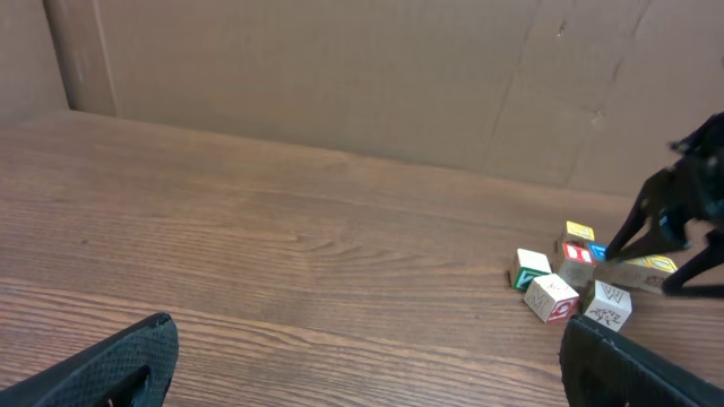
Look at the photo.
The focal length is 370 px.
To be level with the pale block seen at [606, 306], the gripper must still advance nineteen centimetres.
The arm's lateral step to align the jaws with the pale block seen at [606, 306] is twenty-two centimetres to the right.
